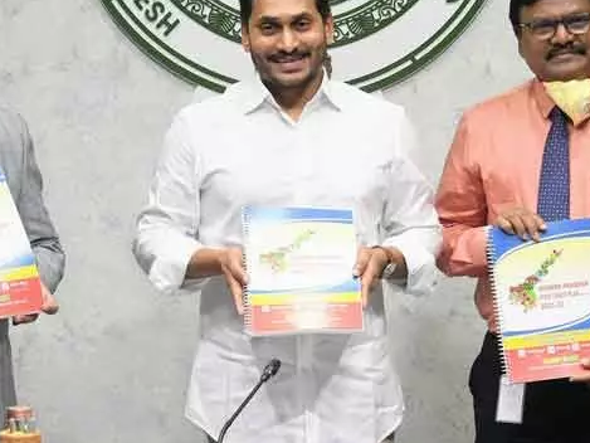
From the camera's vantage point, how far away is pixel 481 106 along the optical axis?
3270mm

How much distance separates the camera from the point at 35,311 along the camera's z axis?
2.77 m

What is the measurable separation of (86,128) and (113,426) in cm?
90

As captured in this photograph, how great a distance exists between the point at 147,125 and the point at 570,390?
64.5 inches

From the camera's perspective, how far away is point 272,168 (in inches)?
118

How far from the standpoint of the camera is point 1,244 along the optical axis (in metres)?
2.71

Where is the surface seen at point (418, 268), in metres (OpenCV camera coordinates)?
(0.27, 0.10, 2.97)

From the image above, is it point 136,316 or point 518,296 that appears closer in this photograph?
point 518,296

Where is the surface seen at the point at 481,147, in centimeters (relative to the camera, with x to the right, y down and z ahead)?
(43, -17, 318)

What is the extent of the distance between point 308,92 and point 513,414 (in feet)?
2.76

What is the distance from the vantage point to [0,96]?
406 centimetres

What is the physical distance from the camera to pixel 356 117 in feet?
10.0

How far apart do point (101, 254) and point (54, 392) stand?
17.3 inches

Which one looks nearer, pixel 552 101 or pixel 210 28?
pixel 552 101

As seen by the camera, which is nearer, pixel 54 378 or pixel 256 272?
pixel 256 272

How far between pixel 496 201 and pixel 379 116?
34 centimetres

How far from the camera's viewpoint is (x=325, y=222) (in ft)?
8.92

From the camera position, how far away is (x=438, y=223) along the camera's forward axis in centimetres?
313

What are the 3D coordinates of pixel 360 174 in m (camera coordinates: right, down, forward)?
(0.14, -0.10, 3.00)

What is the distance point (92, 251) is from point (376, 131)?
53.5 inches

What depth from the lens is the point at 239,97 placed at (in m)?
3.07
